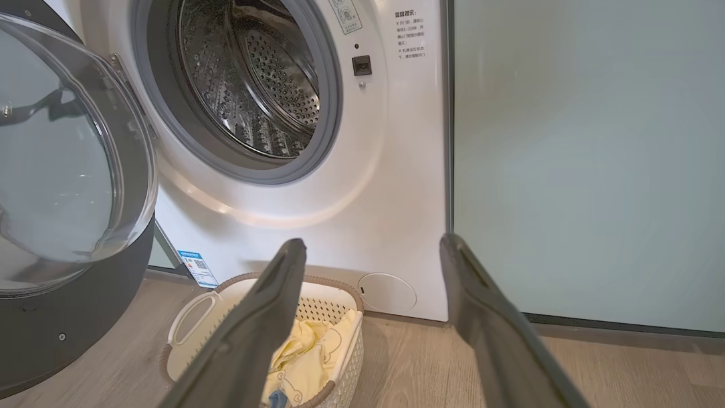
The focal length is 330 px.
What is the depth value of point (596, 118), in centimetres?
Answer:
About 34.2 centimetres.
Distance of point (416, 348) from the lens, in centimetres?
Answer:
About 60.7 centimetres.
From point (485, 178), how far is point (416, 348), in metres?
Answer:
About 0.359 metres.
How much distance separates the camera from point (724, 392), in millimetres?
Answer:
About 448 millimetres.
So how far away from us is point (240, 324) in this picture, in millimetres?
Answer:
About 82 millimetres.
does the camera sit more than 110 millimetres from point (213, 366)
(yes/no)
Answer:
No.
